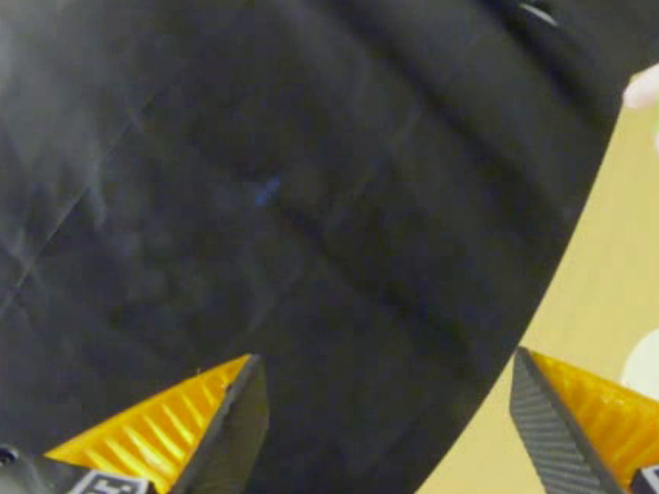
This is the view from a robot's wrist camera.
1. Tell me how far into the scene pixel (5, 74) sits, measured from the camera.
Approximately 72.4 cm
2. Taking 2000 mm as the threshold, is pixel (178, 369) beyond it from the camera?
No
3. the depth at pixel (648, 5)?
Approximately 66.7 cm
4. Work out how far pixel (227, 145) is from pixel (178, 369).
Approximately 45.5 cm
